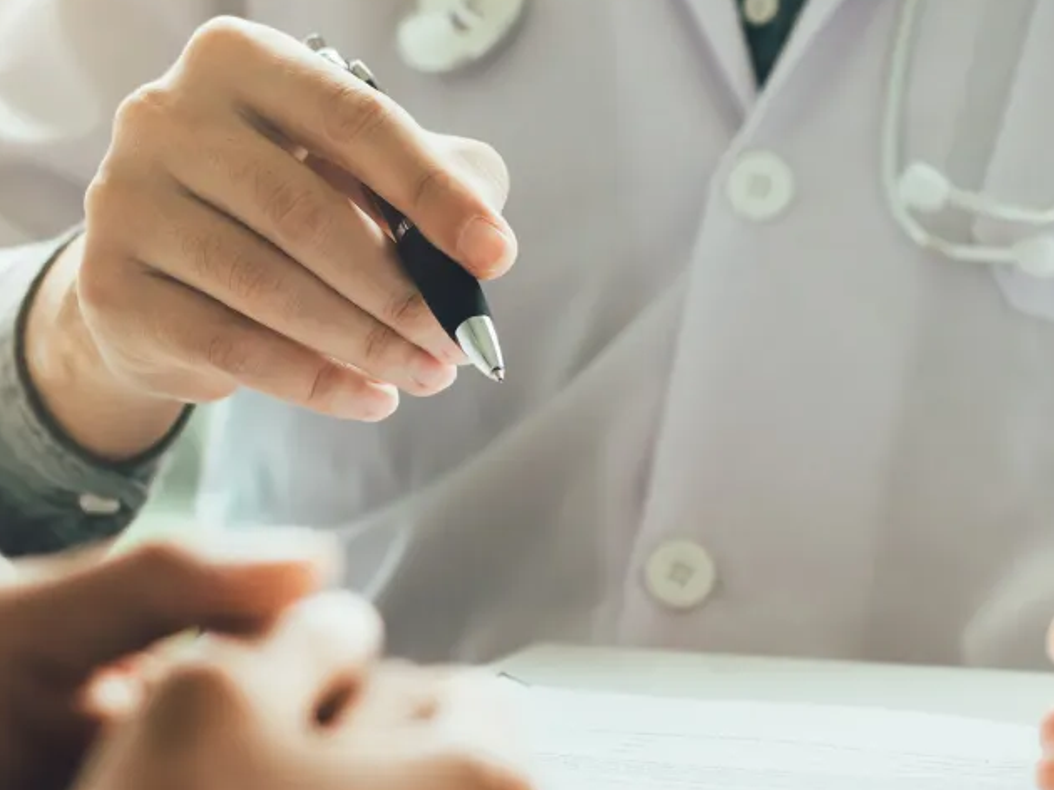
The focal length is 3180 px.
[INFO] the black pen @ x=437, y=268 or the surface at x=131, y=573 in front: surface at x=131, y=573
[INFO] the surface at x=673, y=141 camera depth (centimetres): 133.6
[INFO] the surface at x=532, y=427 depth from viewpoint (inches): 53.3
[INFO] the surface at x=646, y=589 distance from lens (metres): 1.319
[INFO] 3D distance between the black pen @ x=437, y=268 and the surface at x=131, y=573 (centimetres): 30.8
